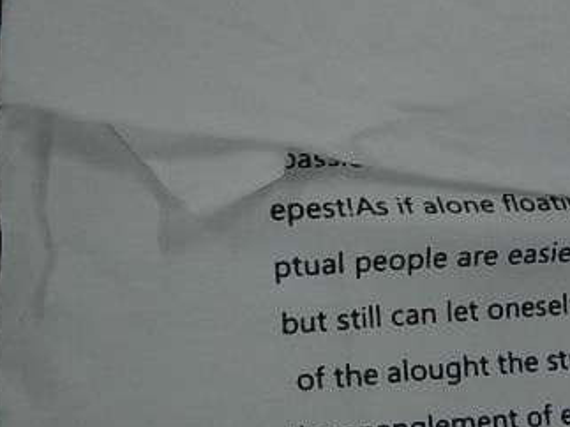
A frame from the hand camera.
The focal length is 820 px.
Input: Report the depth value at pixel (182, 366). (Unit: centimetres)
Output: Looks like 30.9 centimetres.
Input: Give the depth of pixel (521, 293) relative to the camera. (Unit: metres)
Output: 0.343 metres from the camera.
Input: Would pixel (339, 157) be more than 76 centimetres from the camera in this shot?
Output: No
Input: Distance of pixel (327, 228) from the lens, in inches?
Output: Looks like 12.9 inches.
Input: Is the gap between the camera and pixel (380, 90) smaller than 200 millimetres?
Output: No
